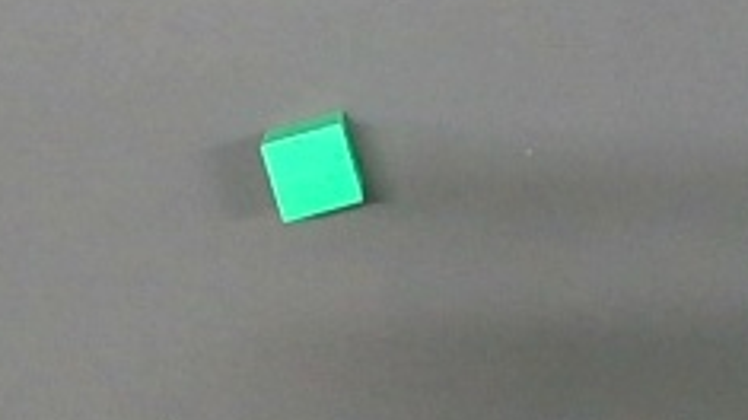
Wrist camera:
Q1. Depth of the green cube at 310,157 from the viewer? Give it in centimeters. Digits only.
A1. 51.7

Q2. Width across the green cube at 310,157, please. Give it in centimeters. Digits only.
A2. 3.8

